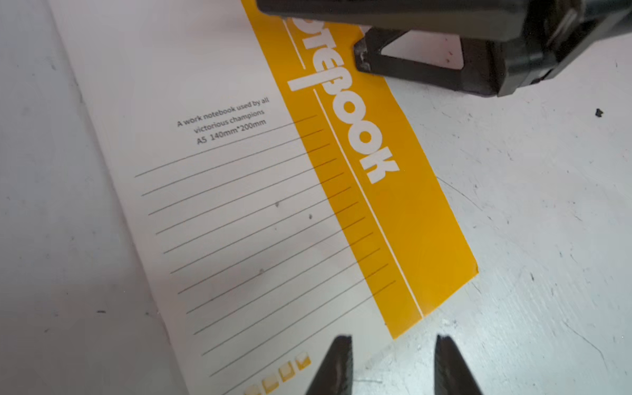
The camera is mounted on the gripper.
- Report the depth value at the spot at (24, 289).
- Looks like 164mm.
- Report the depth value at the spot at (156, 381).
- Looks like 162mm.
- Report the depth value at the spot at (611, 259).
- Looks like 191mm.
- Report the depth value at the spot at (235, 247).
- Looks like 173mm.
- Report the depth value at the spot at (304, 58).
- Looks like 194mm.
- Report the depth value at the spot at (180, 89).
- Looks like 184mm.
